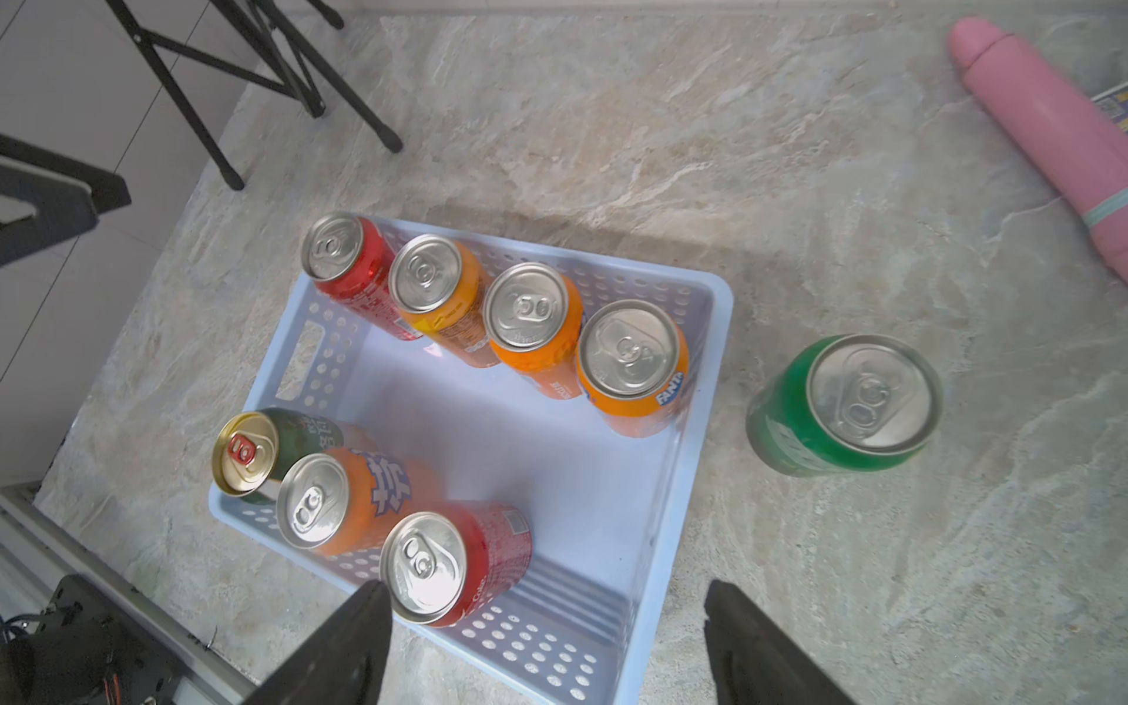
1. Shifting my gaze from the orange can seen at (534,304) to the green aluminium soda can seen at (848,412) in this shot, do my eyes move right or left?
right
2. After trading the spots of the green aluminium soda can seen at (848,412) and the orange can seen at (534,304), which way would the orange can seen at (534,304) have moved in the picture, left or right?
right
